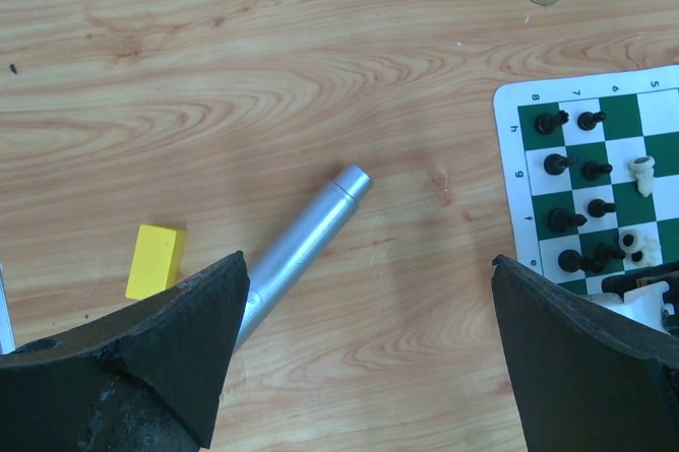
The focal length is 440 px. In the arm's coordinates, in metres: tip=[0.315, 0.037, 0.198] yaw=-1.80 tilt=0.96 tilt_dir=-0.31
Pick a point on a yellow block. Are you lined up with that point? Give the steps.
Yellow block: at (161, 241)
Where the gripper would land, going straight down: (342, 251)
Offset right in the picture: about -0.124 m
Offset up in the picture: about 0.006 m
Picture right, in the arm's axes = (cos(yaw), sin(yaw)) = (cos(-1.80), sin(-1.80)) = (-0.227, -0.974)
Picture up, in the arm's axes = (-sin(yaw), cos(yaw)) = (0.974, -0.227)
Move = offset right * picture right + offset up * picture up = -0.124 * (-0.227, -0.974) + 0.006 * (0.974, -0.227) = (0.034, 0.119) m
Goal = tip + move = (0.315, 0.037) + (0.034, 0.119) = (0.349, 0.156) m
Length of the move = sqrt(0.034^2 + 0.119^2) = 0.124 m
Lined up (within 0.02 m)? 0.124 >= 0.02, so no
